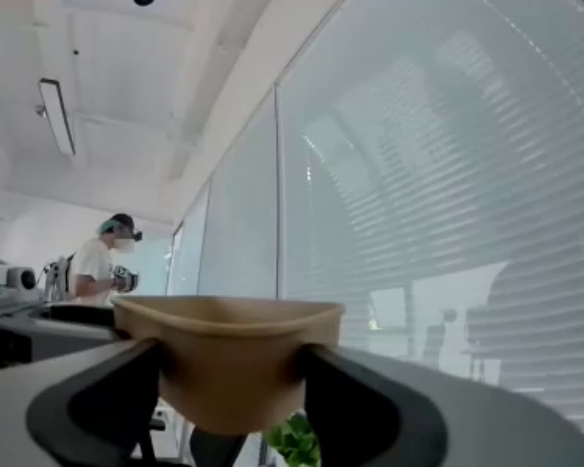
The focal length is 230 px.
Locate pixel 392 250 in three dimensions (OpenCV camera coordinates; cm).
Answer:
(23.3, 3.9, 54.5)

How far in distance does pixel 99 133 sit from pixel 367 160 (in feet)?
11.204

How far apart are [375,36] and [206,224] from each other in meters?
1.660

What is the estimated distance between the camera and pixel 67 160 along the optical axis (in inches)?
102.39

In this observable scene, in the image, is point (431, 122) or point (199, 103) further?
point (199, 103)

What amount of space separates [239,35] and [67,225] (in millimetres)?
3445

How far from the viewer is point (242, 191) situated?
1.335 m

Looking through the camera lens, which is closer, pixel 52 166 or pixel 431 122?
pixel 431 122

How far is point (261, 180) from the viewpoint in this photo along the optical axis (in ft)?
3.806

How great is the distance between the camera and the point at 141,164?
3131 mm

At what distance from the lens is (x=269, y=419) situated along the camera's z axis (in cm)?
8.2

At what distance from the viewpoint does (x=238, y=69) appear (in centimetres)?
188.8

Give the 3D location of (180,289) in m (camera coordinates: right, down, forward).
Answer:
(-1.171, 0.615, 2.285)

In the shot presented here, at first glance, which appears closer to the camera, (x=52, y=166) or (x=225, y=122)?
(x=225, y=122)

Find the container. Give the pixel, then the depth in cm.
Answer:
[225,366], 7.5 cm

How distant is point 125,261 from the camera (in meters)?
2.934

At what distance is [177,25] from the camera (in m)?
1.488

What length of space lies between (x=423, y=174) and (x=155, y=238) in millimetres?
3707
